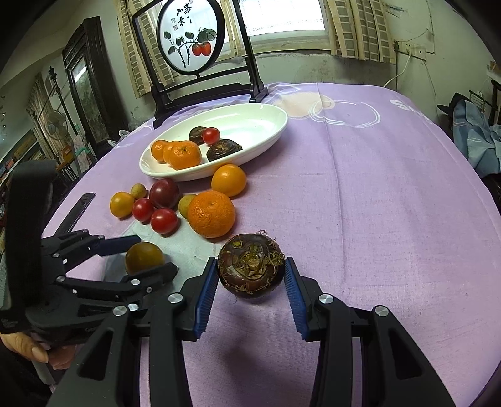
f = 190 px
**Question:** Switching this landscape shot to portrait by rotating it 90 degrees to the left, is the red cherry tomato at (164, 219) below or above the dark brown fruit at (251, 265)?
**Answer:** below

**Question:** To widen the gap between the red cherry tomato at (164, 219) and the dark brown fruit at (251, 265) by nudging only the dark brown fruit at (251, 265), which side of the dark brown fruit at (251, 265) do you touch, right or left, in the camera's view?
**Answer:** left

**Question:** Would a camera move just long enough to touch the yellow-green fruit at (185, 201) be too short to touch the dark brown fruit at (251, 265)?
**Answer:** no

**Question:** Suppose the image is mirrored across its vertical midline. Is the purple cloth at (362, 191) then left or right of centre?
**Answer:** left

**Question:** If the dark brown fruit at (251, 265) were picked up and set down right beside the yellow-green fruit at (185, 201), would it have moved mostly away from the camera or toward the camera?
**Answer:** away from the camera

